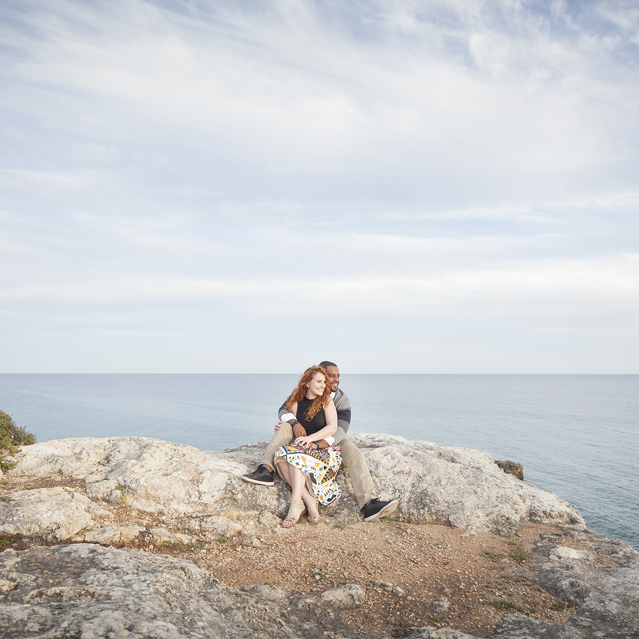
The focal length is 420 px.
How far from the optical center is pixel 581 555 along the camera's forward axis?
298 inches

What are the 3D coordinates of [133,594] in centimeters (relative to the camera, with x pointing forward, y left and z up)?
(449, 198, -296)

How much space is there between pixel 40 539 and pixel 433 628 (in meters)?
5.90

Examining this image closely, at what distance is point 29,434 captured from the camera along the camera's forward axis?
11382mm

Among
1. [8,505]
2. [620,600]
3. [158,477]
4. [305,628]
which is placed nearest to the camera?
[305,628]

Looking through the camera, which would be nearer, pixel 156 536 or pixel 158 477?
pixel 156 536

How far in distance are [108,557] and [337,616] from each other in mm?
3089

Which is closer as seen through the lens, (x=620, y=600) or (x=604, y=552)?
(x=620, y=600)

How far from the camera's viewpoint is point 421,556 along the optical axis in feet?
24.2

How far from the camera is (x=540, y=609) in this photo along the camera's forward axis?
5797 mm

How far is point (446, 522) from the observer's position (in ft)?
29.2

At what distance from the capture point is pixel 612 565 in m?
7.22

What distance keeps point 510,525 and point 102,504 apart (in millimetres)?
8456

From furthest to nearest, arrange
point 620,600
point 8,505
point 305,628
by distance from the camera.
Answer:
1. point 8,505
2. point 620,600
3. point 305,628

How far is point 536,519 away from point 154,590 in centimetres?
815

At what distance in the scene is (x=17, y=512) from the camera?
6.90 metres

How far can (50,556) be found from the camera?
17.9 ft

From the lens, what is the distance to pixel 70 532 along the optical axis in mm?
6838

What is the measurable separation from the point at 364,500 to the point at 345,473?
1.12 metres

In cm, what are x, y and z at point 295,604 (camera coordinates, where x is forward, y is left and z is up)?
(552, 32, -377)

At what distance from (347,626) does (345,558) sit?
6.49 ft

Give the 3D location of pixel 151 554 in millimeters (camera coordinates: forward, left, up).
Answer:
(6183, 2468, -3472)

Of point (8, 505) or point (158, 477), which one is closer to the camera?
point (8, 505)
